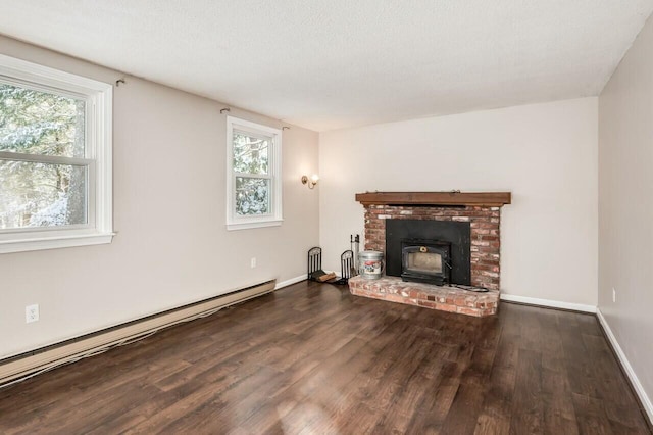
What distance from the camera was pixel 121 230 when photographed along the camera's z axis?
3271mm

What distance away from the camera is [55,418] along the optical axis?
212cm

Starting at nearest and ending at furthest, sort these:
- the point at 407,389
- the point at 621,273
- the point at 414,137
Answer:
the point at 407,389 < the point at 621,273 < the point at 414,137

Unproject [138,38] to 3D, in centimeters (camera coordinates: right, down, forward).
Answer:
(-136, -129, 254)

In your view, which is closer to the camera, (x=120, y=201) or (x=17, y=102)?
(x=17, y=102)

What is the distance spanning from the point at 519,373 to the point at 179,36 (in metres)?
3.51

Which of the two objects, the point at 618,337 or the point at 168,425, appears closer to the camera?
the point at 168,425

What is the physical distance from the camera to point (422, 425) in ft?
6.66

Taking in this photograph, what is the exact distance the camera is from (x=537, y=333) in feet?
11.2

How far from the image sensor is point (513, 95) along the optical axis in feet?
12.8

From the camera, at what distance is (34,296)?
2.72 m

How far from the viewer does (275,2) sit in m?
2.09

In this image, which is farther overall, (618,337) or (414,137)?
(414,137)

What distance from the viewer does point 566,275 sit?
13.5 ft

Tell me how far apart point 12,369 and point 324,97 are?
11.8 ft

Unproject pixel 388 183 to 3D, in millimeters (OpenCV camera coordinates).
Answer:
(934, -517, 5332)

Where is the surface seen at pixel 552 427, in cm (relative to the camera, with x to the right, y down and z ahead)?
(130, 120, 202)

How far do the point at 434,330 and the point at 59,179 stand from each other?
3.63 metres

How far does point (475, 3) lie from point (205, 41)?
1.84 meters

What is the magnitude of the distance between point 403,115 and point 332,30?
2.64 m

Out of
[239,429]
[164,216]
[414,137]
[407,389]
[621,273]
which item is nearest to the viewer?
[239,429]

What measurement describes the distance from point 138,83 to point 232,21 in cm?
158

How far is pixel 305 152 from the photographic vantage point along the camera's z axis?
5.67 m
